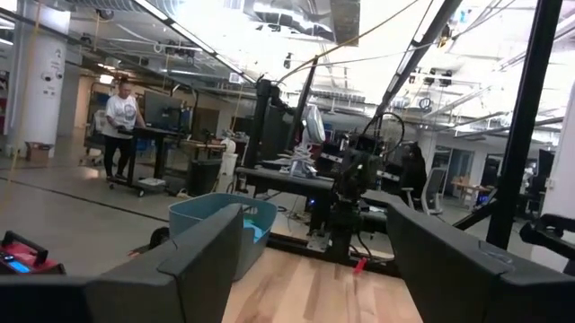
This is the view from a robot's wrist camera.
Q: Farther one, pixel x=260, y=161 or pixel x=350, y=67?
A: pixel x=350, y=67
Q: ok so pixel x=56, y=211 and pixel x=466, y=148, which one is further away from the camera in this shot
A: pixel x=466, y=148
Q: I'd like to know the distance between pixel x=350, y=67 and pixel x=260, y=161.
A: 3.84 meters
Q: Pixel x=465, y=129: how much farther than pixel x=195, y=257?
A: 5.01 meters
